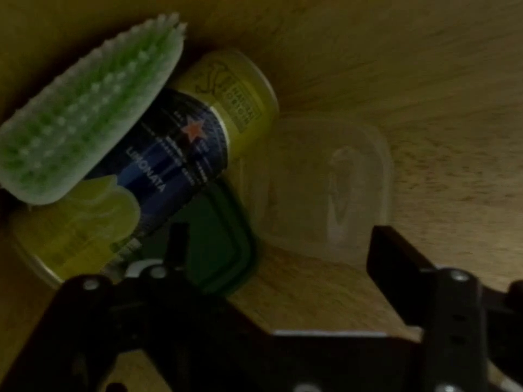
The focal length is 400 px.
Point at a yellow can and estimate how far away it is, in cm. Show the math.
Pixel: (211, 113)
Edge pixels: (31, 266), (262, 74)
Apparent size = √((262 − 31)² + (266 − 74)²) = 300 px
Physical size ≈ 14.5 cm
Depth = focal length × physical size / apparent size = 400 × 14.5 / 300 = 19.3 cm
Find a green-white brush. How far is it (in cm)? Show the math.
Pixel: (62, 131)
Edge pixels: (4, 188), (177, 20)
Apparent size = √((177 − 4)² + (188 − 20)²) = 241 px
Physical size ≈ 10.3 cm
Depth = focal length × physical size / apparent size = 400 × 10.3 / 241 = 17.1 cm
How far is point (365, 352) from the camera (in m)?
0.089
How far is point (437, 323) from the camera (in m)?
0.090
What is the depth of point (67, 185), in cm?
17.5
